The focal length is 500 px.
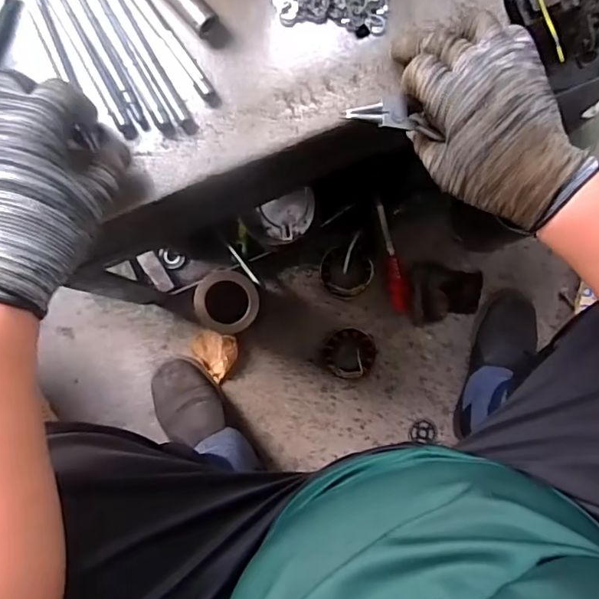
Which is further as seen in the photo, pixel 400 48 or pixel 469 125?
pixel 400 48

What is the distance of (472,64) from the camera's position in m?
0.350

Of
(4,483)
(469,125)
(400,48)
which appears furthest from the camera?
(400,48)

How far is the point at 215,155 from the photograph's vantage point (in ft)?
1.361

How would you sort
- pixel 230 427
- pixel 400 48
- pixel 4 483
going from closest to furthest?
pixel 4 483, pixel 400 48, pixel 230 427

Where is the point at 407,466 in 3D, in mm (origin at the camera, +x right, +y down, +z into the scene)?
(95, 146, 413)

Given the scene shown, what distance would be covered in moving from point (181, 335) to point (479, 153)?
0.606 meters

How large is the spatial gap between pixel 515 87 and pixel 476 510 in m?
0.294

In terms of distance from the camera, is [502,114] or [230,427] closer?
[502,114]

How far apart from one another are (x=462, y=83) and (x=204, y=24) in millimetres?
195

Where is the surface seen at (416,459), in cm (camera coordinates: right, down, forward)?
(10.5, 14.4, 42.3)

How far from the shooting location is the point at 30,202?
319 mm

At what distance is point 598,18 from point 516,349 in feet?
1.540

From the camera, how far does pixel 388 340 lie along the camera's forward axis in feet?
2.746

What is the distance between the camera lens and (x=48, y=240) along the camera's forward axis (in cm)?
32.3

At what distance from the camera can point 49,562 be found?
1.084 feet

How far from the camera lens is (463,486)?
360mm

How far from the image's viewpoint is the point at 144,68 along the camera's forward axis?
1.343ft

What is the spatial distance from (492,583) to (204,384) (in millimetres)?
560

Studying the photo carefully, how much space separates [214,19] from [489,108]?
0.701ft

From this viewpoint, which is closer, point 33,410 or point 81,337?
point 33,410

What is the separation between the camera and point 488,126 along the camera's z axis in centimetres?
34.2

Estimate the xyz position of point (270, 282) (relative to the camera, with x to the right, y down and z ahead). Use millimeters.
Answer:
(-44, -24, 833)
